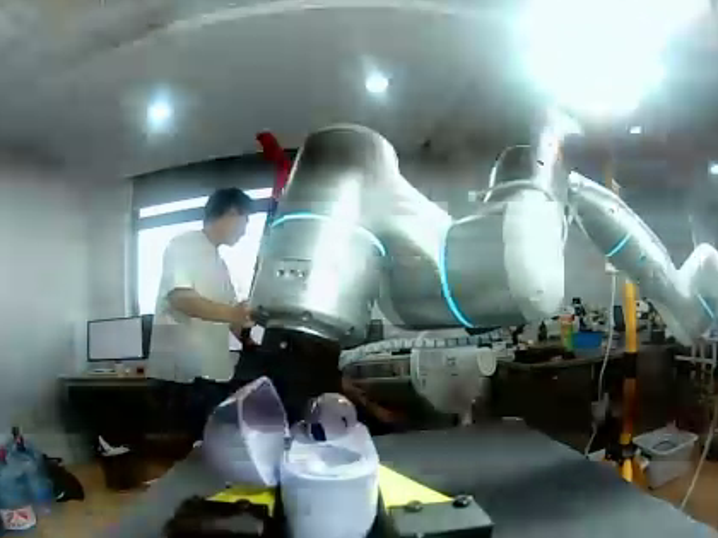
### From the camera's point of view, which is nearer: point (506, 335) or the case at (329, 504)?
case at (329, 504)

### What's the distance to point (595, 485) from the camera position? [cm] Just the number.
33

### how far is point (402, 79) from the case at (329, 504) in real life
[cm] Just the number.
266

